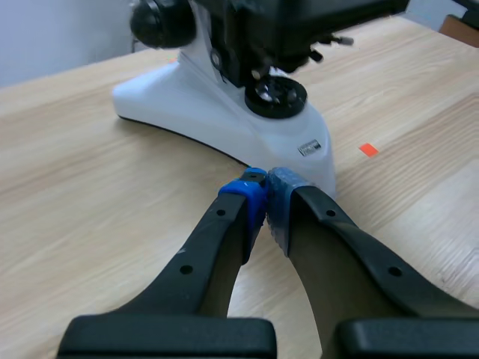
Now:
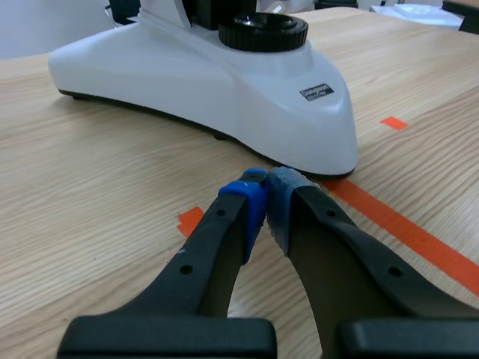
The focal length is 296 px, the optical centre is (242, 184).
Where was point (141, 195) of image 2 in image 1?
[192, 209]
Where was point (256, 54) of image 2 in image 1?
[270, 120]
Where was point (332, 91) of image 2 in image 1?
[320, 146]
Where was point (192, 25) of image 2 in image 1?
[223, 79]
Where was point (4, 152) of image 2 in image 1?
[94, 171]
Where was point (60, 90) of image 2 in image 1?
[120, 116]
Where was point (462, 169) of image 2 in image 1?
[406, 193]
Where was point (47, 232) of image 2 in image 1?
[139, 235]
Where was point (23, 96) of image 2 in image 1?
[89, 115]
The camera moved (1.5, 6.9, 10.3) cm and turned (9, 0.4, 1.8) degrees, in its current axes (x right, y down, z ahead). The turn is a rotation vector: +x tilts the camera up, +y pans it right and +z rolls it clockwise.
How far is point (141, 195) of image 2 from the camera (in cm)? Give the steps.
In image 1: (192, 209)
Lens distortion: small
With the camera's turn undone = (192, 209) rotated by (-9, -0.4, -1.8) degrees = (190, 259)
Disparity in y = 259 − 195 = 64 px
Pixels from centre = 259 − 184 = 75 px
Depth = (focal length × move down − pixels from centre × move ahead) / disparity = (296 × 6.9 − 75 × 10.3) / 64 = (2042.4 − 772.5) / 64 = 1269.9 / 64 = 19.8 cm
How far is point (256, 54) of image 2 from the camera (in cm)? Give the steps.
In image 1: (270, 120)
Lens distortion: small
With the camera's turn undone = (270, 120) rotated by (-9, -0.4, -1.8) degrees = (266, 167)
Disparity in y = 167 − 54 = 113 px
Pixels from centre = 167 − 184 = -17 px
Depth = (focal length × move down − pixels from centre × move ahead) / disparity = (296 × 6.9 − (-17) × 10.3) / 113 = (2042.4 − (-175.1)) / 113 = 2217.5 / 113 = 19.6 cm
